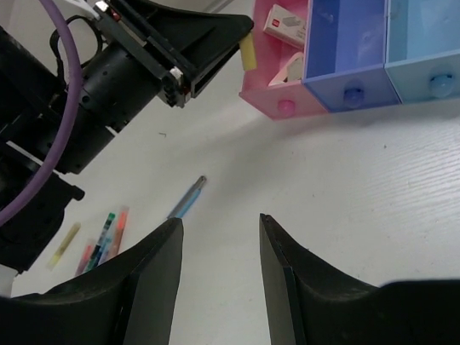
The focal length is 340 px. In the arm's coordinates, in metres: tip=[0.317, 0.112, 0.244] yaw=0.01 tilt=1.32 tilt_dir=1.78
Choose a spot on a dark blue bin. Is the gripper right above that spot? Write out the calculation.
Dark blue bin: at (345, 74)
Going straight down, the gripper lands at: (371, 269)
Gap right in the image ≈ 0.027 m (as if seen from straight overhead; perspective puts the point's pixel left of the landing spot)
Gap up in the image ≈ 0.159 m
Image right, in the arm's axes = (cos(yaw), sin(yaw)) = (cos(0.01), sin(0.01)) = (1.000, 0.010)
Image up, in the arm's axes = (-sin(yaw), cos(yaw)) = (-0.010, 1.000)
Move = gap right * image right + gap up * image up = 0.027 * (1.000, 0.010) + 0.159 * (-0.010, 1.000) = (0.025, 0.159) m
New position = tip + move = (0.317, 0.112) + (0.025, 0.159) = (0.342, 0.271) m
Distance to move = sqrt(0.025^2 + 0.159^2) = 0.161 m
Lined up (within 0.02 m)? 0.161 >= 0.02, so no
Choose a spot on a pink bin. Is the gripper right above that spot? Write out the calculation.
Pink bin: at (286, 100)
Going straight down, the gripper lands at: (371, 269)
Gap right in the image ≈ -0.046 m
Gap up in the image ≈ 0.176 m
Image right, in the arm's axes = (cos(yaw), sin(yaw)) = (cos(0.01), sin(0.01)) = (1.000, 0.010)
Image up, in the arm's axes = (-sin(yaw), cos(yaw)) = (-0.010, 1.000)
Move = gap right * image right + gap up * image up = -0.046 * (1.000, 0.010) + 0.176 * (-0.010, 1.000) = (-0.048, 0.176) m
New position = tip + move = (0.317, 0.112) + (-0.048, 0.176) = (0.269, 0.288) m
Distance to move = sqrt((-0.048)^2 + 0.176^2) = 0.182 m
Lined up (within 0.02 m)? 0.182 >= 0.02, so no
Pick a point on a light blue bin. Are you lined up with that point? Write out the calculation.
Light blue bin: at (441, 14)
Going straight down, the gripper lands at: (371, 269)
Gap right in the image ≈ 0.108 m
Gap up in the image ≈ 0.232 m
Image right, in the arm's axes = (cos(yaw), sin(yaw)) = (cos(0.01), sin(0.01)) = (1.000, 0.010)
Image up, in the arm's axes = (-sin(yaw), cos(yaw)) = (-0.010, 1.000)
Move = gap right * image right + gap up * image up = 0.108 * (1.000, 0.010) + 0.232 * (-0.010, 1.000) = (0.106, 0.233) m
New position = tip + move = (0.317, 0.112) + (0.106, 0.233) = (0.423, 0.345) m
Distance to move = sqrt(0.106^2 + 0.233^2) = 0.256 m
Lined up (within 0.02 m)? 0.256 >= 0.02, so no
